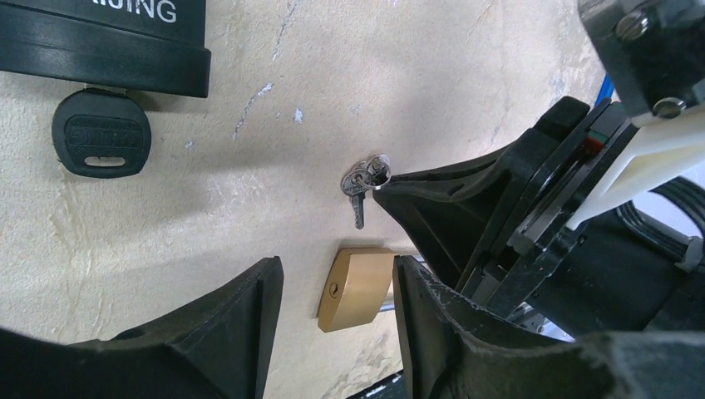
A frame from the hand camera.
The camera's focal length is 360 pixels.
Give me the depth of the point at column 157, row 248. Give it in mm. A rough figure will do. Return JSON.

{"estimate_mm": 158}

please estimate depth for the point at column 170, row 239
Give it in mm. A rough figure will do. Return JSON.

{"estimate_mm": 160}

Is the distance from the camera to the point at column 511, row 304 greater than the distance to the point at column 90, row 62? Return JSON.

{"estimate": true}

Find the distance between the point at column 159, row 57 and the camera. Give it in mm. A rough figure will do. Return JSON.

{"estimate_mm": 109}

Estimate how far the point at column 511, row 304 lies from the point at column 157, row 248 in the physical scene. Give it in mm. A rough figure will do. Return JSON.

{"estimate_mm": 151}

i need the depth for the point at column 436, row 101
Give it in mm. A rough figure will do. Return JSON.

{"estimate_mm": 238}

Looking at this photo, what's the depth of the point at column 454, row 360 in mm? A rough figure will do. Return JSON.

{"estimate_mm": 66}

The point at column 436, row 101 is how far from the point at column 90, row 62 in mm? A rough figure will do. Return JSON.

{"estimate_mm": 190}

